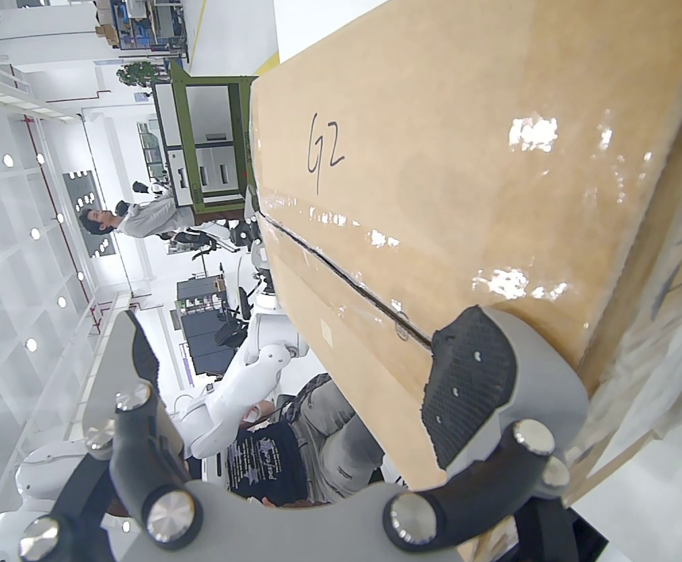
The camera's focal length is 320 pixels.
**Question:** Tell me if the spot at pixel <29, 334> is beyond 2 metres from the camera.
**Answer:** Yes

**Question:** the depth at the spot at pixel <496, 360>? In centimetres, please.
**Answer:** 8.1 centimetres

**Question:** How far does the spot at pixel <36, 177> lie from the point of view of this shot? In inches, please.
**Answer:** 212.4 inches

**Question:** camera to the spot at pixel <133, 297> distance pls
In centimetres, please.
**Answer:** 585.8 centimetres

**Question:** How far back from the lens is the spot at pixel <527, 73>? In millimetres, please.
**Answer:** 78 millimetres

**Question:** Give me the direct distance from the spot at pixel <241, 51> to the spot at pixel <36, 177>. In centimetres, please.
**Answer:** 542.4 centimetres

